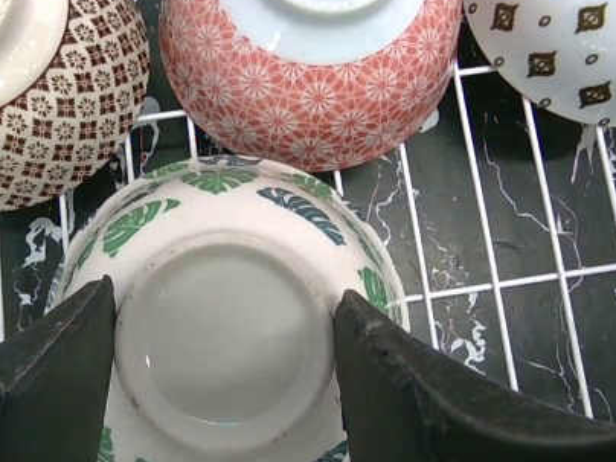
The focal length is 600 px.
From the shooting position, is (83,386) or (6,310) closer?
(83,386)

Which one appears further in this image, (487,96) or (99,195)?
(487,96)

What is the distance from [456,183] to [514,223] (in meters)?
0.031

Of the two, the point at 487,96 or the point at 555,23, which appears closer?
the point at 555,23

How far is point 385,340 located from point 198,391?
0.181 feet

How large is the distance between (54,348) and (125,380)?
0.044m

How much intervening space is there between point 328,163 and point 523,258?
113mm

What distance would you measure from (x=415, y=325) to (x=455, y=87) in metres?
0.112

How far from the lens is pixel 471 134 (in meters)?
0.289

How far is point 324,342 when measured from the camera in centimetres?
14.5

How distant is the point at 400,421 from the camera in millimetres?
91

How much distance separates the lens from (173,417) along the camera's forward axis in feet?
0.457

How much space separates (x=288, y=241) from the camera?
0.154 m

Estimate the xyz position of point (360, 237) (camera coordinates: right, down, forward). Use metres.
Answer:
(0.015, 0.002, 0.179)

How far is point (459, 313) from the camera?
27.6 centimetres

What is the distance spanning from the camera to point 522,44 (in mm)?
226

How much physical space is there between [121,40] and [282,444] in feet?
0.476

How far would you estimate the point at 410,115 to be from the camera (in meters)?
0.218

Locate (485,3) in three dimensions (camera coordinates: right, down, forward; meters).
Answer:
(0.066, -0.085, 0.233)

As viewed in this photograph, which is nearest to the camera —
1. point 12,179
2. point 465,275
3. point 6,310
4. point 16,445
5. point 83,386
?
point 16,445

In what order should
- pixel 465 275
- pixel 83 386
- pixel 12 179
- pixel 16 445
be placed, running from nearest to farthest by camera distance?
pixel 16 445 < pixel 83 386 < pixel 12 179 < pixel 465 275

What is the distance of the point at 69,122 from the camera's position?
19.1 centimetres

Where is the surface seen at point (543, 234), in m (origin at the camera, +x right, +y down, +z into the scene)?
(0.106, 0.001, 0.286)
